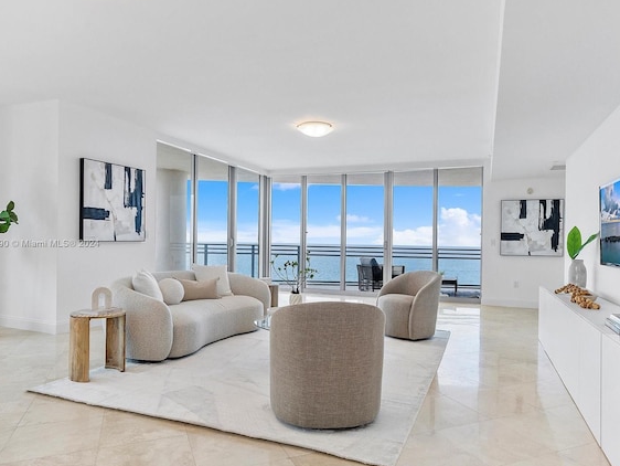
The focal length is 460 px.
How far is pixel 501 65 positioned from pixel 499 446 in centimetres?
227

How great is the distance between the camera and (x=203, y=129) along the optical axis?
6.22 m

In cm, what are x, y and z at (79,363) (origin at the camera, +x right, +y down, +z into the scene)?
(-169, 96, 338)

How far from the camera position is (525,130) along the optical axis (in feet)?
15.1

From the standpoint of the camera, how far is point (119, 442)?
8.05 ft

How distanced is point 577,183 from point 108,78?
16.8ft

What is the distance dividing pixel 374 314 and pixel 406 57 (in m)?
2.15

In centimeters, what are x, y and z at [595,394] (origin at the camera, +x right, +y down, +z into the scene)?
(158, 90, 254)

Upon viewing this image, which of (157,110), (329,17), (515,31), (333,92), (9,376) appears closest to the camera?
(515,31)

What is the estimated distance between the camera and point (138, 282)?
4.13 metres

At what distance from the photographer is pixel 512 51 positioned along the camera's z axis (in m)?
2.72

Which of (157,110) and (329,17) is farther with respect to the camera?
(157,110)

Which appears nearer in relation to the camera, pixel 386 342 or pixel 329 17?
pixel 329 17

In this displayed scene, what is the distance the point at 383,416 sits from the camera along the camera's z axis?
282 cm

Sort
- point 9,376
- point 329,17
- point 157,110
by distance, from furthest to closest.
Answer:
point 157,110, point 9,376, point 329,17

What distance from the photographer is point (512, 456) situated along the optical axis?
2.34 metres

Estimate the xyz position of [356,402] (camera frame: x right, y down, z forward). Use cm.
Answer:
(26, 96, 259)

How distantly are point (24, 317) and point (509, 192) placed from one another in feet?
24.8

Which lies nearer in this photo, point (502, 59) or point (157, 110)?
point (502, 59)

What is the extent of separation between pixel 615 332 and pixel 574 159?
12.5 ft

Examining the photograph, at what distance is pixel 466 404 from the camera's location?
10.1 ft

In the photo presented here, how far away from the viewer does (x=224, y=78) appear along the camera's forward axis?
423cm

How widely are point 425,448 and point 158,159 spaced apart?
221 inches
